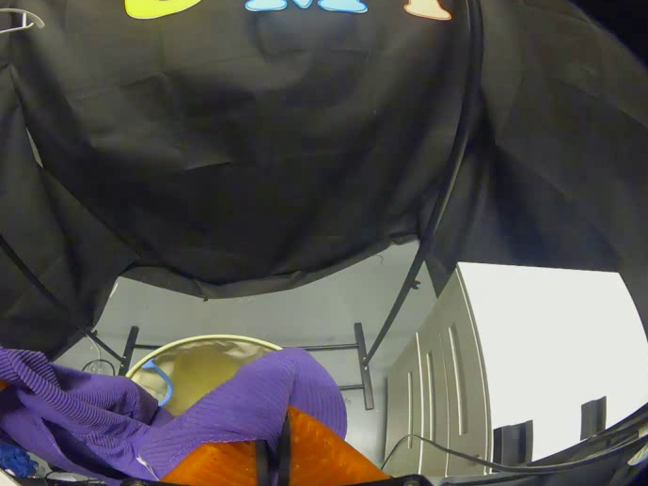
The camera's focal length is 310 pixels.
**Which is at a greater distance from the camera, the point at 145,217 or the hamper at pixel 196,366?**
the point at 145,217

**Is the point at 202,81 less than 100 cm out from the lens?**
yes

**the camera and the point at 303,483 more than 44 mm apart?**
yes

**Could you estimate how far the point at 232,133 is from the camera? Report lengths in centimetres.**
~80.6 cm

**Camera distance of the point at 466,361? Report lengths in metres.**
~0.395 m

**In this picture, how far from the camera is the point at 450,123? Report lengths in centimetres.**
~93.5 cm

